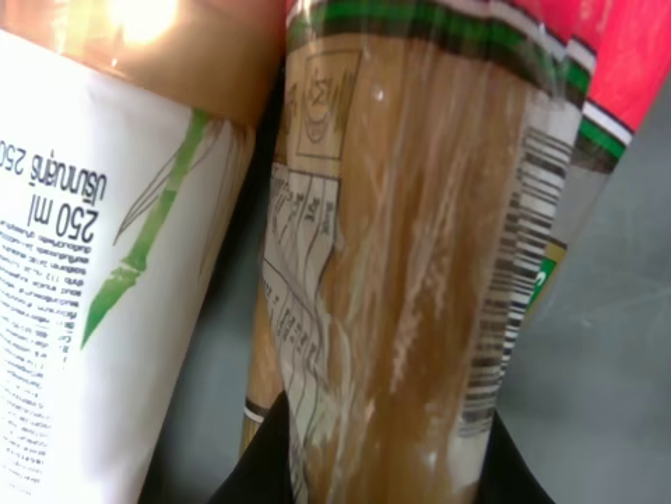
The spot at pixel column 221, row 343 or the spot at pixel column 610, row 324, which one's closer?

spot at pixel column 610, row 324

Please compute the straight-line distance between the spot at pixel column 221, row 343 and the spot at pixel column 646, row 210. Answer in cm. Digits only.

10.9

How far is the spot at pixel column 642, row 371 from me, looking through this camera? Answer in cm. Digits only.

9.9

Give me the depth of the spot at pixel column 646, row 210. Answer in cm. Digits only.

9.6

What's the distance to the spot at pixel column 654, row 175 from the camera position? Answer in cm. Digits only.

9.5

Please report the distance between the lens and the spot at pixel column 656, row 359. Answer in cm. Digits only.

9.8

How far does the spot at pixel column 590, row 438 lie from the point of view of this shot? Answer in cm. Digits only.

10.3

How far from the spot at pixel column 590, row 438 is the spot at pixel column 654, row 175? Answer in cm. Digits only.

6.3

